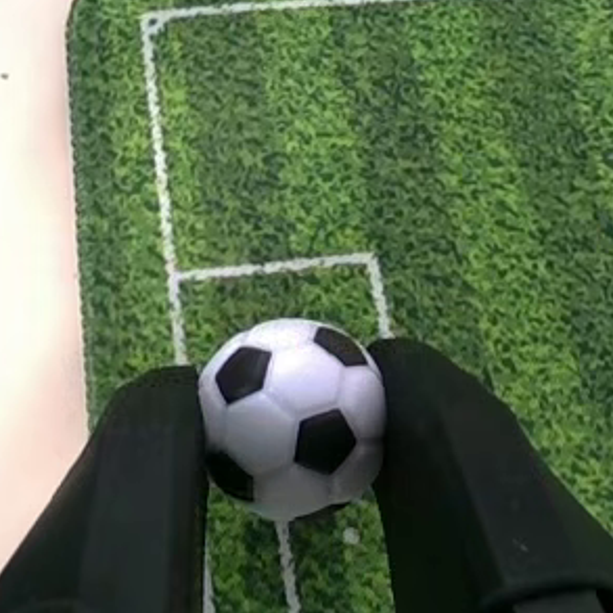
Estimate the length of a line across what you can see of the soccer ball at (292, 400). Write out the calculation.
Real size: about 2.2 cm
Edges: (282, 318), (307, 515)
Size in the image = sqrt((307 - 282)^2 + (515 - 318)^2) = 199 px
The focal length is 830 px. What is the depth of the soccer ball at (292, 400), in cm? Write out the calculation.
Depth = focal length * real size / size in the image = 830 * 2.2 / 199 = 9.2 cm
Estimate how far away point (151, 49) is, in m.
0.141
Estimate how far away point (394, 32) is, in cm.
14.4
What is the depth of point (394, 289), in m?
0.126
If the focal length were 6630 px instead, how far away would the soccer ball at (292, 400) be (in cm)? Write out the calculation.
Depth = focal length * real size / size in the image = 6630 * 2.2 / 199 = 73.3 cm
